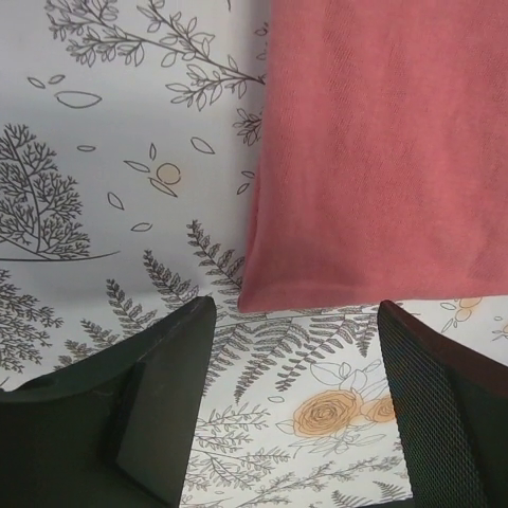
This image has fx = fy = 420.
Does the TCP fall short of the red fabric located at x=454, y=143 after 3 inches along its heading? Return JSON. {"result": false}
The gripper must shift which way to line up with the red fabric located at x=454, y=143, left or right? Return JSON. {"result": "right"}
